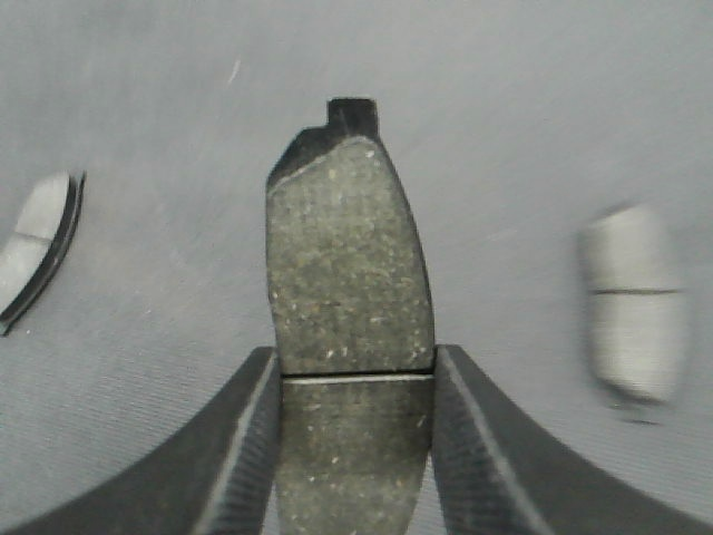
Which is closer: point (577,369), point (312,265)?

Looking at point (577,369) and point (312,265), what sits nearer the lens is point (312,265).

Is point (667,434) in excess of 10 cm from the lens?

Yes.

Say which is more distant from the camera: point (460,361) or point (253,301).

Between point (460,361) and point (253,301), the more distant from the lens is point (253,301).

Report the depth value at point (35,340).

The depth at point (35,340) is 34.1 cm.

What's the depth to point (541,408)?

The depth at point (541,408) is 28.4 cm.

